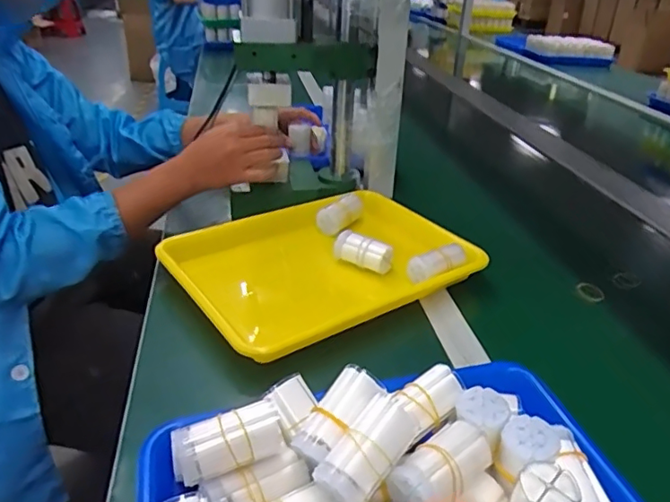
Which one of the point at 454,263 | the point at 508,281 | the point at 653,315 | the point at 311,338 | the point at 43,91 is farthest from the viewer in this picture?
the point at 508,281

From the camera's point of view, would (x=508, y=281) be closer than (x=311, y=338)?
No

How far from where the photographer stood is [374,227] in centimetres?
81.7

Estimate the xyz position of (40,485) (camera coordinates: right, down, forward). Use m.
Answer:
(-0.423, 0.338, 0.819)

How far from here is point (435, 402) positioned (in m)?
0.408

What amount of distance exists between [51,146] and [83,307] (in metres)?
0.301

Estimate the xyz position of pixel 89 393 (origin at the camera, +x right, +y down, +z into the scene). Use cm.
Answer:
(-33.8, 19.6, 78.0)

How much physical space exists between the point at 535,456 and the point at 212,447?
21.2cm

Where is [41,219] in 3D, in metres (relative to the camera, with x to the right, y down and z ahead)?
(-0.353, -0.039, 0.686)

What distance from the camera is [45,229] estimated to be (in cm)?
68.7

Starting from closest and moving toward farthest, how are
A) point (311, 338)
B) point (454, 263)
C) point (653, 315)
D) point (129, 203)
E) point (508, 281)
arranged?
point (311, 338) < point (454, 263) < point (129, 203) < point (653, 315) < point (508, 281)

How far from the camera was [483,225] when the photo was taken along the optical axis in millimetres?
2064

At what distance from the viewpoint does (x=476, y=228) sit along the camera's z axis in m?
1.996

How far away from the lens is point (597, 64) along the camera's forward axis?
233.8 cm

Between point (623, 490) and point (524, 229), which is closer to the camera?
point (623, 490)

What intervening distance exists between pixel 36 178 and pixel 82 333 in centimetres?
29.7

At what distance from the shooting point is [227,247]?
0.725m

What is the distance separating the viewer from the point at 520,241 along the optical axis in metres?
2.105

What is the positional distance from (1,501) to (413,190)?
4.559ft

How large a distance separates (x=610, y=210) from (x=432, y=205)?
2.361ft

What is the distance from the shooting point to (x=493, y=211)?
85.42 inches

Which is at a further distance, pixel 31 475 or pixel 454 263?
pixel 31 475

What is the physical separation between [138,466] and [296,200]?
471mm
